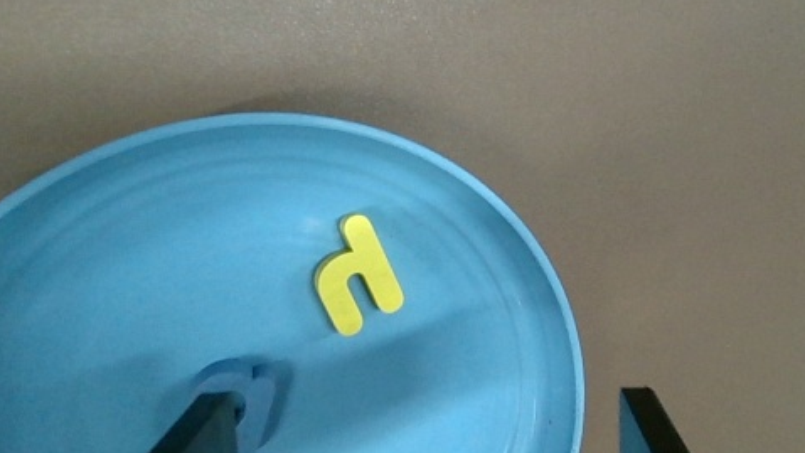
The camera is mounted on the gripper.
Relative to my fingers, the round shallow blue plate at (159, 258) is on my left.
Counting only the direction the gripper points, the round shallow blue plate is ahead of the jaw tips by 0.03 meters.
